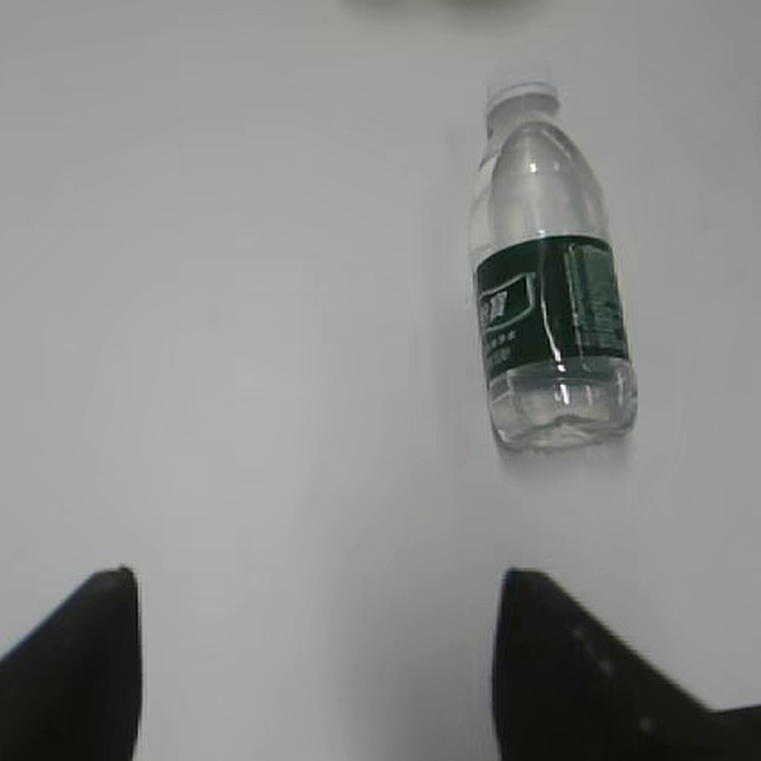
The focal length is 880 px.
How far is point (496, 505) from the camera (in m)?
0.399
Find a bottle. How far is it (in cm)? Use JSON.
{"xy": [554, 341], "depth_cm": 35.9}
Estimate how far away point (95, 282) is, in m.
0.446
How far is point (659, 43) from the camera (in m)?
0.456
